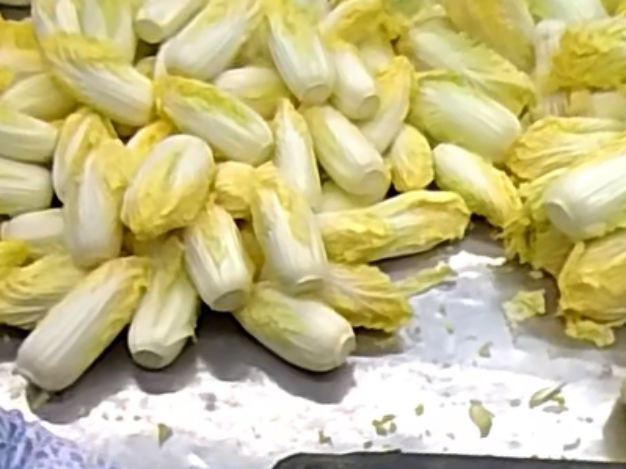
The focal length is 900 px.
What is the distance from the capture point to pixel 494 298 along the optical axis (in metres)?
0.785

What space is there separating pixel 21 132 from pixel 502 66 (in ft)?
1.559

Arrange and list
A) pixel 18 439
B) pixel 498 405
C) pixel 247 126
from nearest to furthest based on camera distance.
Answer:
pixel 18 439 → pixel 498 405 → pixel 247 126

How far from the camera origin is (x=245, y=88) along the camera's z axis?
84.9 cm

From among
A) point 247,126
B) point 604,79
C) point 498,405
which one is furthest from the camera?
point 604,79

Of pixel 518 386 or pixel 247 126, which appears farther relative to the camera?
pixel 247 126

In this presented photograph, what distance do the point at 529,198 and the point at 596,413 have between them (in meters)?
0.206

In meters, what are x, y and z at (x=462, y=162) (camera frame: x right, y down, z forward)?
(0.144, -0.070, 0.862)

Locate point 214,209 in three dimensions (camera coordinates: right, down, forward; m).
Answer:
(-0.081, -0.021, 0.757)

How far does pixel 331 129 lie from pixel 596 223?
254 millimetres

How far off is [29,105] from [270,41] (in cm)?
23.0

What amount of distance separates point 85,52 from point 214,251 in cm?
23.9

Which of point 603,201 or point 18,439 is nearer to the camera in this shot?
point 18,439

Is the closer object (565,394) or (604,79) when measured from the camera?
(565,394)

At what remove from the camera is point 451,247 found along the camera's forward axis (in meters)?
0.829

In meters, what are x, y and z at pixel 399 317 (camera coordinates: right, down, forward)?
(0.071, 0.069, 0.737)

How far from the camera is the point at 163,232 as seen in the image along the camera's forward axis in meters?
0.739

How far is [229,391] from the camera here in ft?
2.319

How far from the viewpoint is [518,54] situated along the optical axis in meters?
0.958

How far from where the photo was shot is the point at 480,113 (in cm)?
89.8

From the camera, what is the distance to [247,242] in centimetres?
77.9

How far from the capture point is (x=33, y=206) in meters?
0.804

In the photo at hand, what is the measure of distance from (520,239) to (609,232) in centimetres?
9.1
